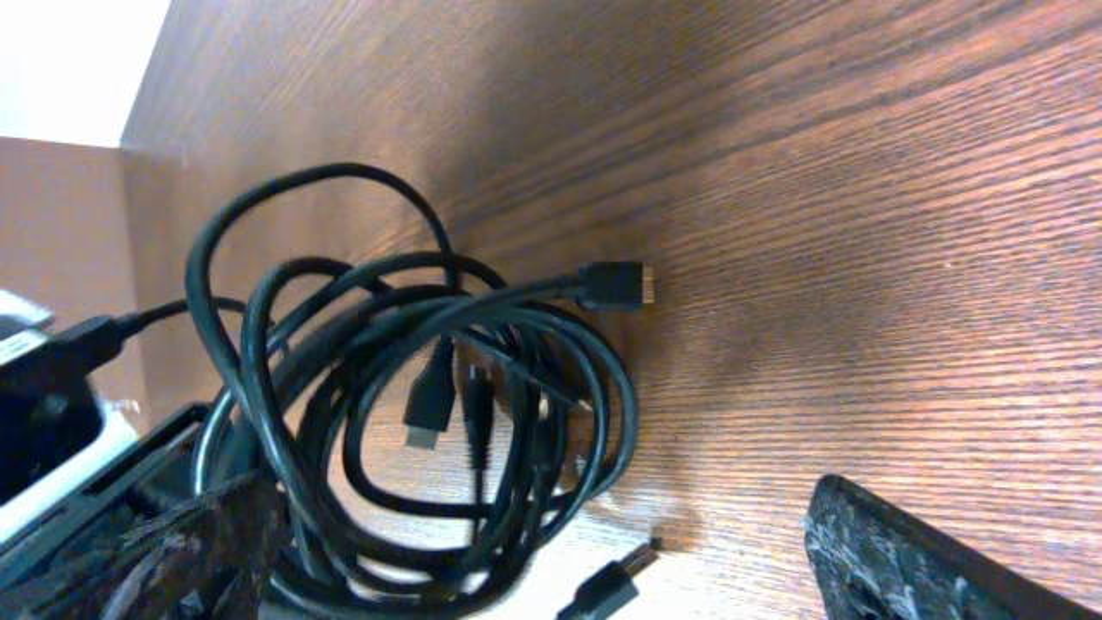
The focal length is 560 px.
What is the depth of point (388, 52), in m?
0.303
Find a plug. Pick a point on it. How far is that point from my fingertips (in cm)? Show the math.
Where the fingertips would meet: pixel (545, 513), depth: about 9.5 cm
Plug: pixel (617, 283), depth: about 18.1 cm
Forward = object depth - fingertip depth = 18.1 - 9.5 = 8.6 cm
Right of the fingertips: about 2.3 cm
Down from the fingertips: about -4.3 cm
Total distance = sqrt(forward^2 + right^2 + down^2) = sqrt(8.6^2 + 2.3^2 + (-4.3)^2) = 9.9 cm
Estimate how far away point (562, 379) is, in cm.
20.7
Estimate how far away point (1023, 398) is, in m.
0.124
